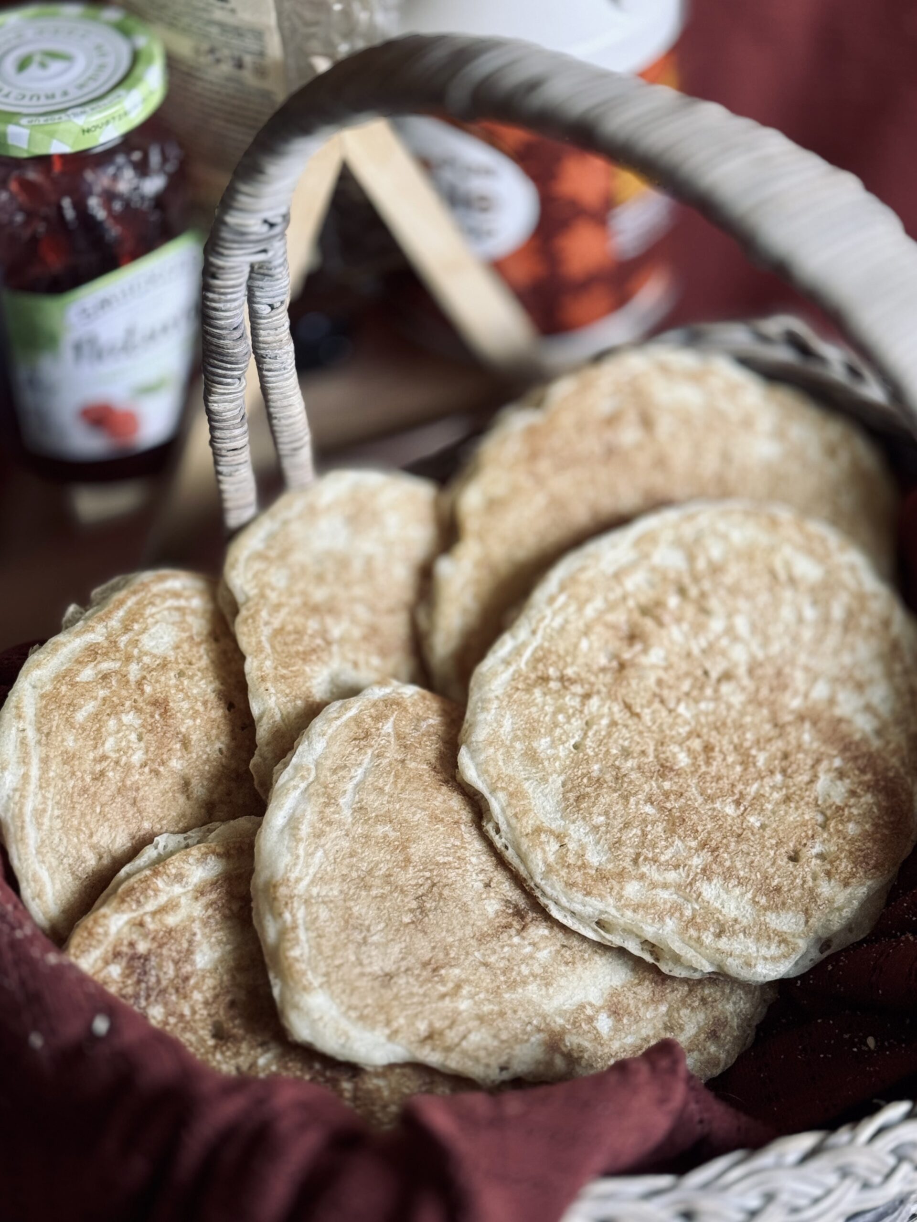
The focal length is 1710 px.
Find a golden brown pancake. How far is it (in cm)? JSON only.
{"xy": [443, 923], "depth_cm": 34.5}
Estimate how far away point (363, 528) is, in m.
0.41
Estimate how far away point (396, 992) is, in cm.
33.6
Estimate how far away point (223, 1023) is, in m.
0.34
